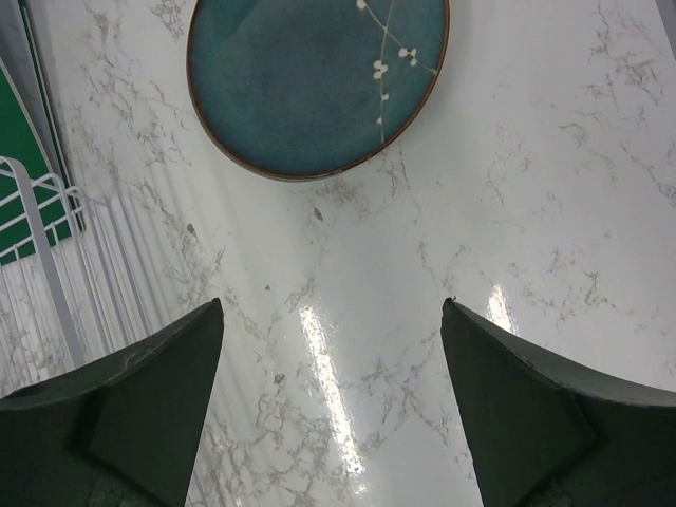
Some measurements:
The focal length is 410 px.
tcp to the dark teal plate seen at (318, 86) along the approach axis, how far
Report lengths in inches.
9.5 inches
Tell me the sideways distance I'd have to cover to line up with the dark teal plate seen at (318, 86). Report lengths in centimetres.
1.1 centimetres to the left
